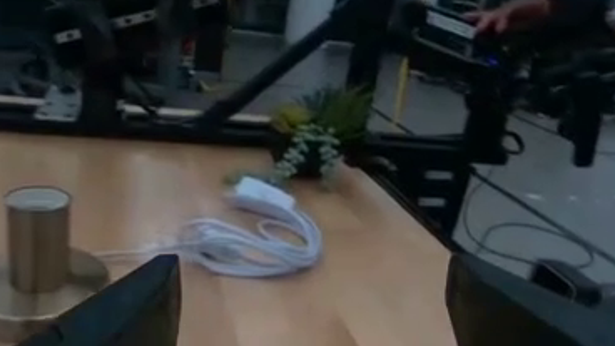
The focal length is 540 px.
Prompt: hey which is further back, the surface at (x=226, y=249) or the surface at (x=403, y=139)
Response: I think the surface at (x=403, y=139).

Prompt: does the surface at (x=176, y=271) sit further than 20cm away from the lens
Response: No.

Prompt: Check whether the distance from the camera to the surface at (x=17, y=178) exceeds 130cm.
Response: No.

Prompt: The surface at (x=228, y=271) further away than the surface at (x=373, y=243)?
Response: No.

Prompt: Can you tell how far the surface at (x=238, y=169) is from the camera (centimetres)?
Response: Looks like 68.3cm.

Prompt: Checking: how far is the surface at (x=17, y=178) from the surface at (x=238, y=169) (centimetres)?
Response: They're about 25.7cm apart.

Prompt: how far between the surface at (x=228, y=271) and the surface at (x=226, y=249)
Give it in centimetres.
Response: 2.2cm or so.

